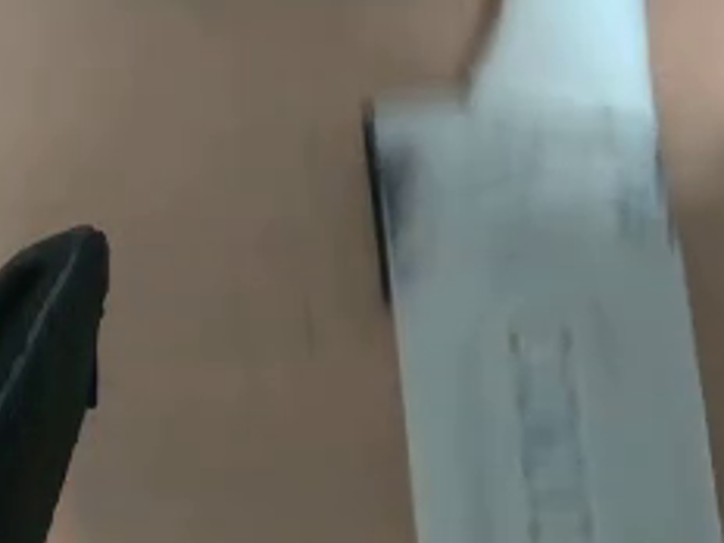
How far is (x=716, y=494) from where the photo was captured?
0.483 ft

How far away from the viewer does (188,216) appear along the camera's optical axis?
16.5 centimetres

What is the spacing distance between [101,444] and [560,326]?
70 mm

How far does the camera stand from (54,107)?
17.1 centimetres

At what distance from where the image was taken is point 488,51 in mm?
172

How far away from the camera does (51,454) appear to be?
0.11 meters

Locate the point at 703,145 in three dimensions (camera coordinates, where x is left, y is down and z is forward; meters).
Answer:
(-0.056, -0.021, 0.165)

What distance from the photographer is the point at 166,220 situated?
0.540ft

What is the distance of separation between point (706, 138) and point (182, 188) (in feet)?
0.28

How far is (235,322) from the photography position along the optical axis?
0.16 meters

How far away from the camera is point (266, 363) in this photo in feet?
0.51

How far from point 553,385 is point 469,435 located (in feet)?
0.04

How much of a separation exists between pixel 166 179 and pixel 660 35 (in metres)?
0.09

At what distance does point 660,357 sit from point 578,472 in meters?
0.02

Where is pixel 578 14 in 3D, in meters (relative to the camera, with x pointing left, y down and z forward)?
(-0.033, -0.039, 0.153)

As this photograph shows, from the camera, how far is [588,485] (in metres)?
0.14

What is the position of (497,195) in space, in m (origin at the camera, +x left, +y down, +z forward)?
(-0.020, -0.011, 0.150)

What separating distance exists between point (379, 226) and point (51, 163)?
0.178 feet
